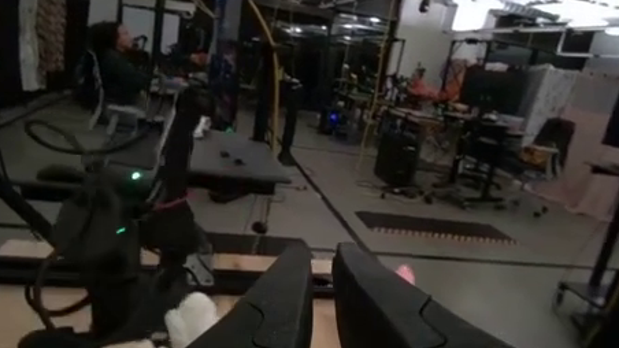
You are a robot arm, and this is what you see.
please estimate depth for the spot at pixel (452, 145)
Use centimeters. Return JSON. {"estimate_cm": 523.3}
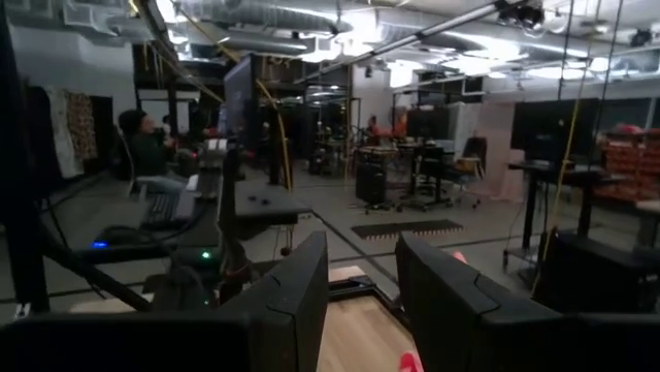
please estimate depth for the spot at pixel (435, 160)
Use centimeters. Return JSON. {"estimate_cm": 498.2}
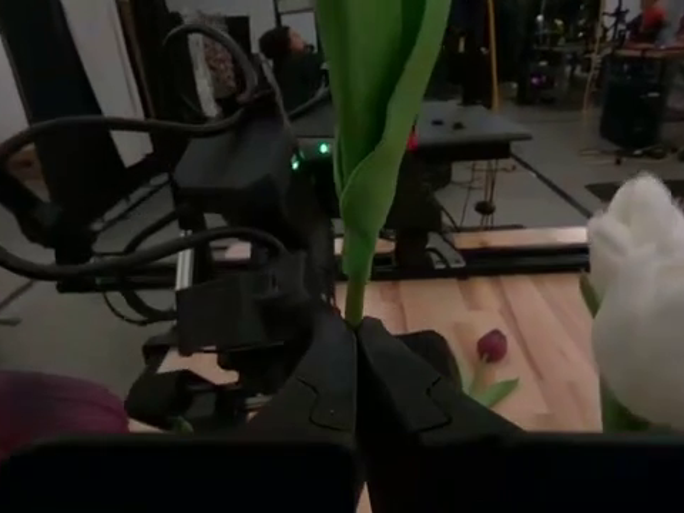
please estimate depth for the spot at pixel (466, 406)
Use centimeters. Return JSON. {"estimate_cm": 6.6}
